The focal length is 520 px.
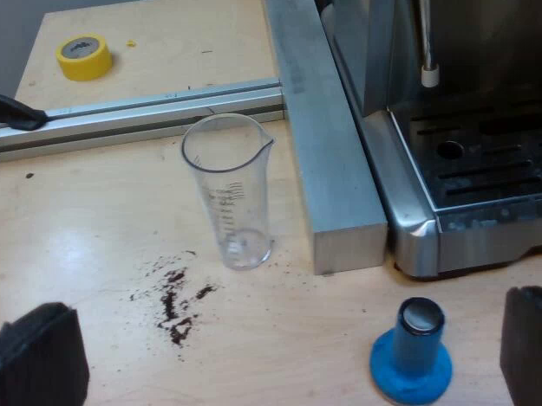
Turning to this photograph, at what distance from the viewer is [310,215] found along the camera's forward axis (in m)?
0.363

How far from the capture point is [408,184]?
37.1 cm

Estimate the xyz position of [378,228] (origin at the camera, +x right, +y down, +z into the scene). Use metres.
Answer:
(0.073, 0.017, 0.357)

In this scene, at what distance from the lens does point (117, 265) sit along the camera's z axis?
1.366 ft

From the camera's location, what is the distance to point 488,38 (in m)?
0.397

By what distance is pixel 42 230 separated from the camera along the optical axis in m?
0.447

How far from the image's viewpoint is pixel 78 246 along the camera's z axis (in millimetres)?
433

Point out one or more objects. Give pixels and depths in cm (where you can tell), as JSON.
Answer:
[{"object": "spilled grounds", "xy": [171, 306], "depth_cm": 38.7}, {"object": "empty measuring glass", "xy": [230, 191]}, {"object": "machine", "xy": [466, 170], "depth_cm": 37.0}, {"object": "blue tamper", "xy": [410, 352], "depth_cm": 29.2}, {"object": "table", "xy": [81, 240], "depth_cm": 43.7}, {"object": "metal bar", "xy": [331, 170], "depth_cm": 38.9}]

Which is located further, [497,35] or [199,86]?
[199,86]

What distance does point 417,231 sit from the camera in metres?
0.345

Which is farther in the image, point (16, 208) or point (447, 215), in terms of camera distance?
point (16, 208)

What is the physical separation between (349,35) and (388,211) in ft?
0.547

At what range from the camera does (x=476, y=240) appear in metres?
0.350

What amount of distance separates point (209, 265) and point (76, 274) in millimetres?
104

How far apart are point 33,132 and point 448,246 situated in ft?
1.220

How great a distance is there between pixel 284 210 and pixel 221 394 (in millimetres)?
159

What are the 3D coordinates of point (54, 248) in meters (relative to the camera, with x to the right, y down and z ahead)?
(-0.176, 0.038, 0.433)

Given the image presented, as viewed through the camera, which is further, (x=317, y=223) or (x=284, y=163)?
(x=284, y=163)
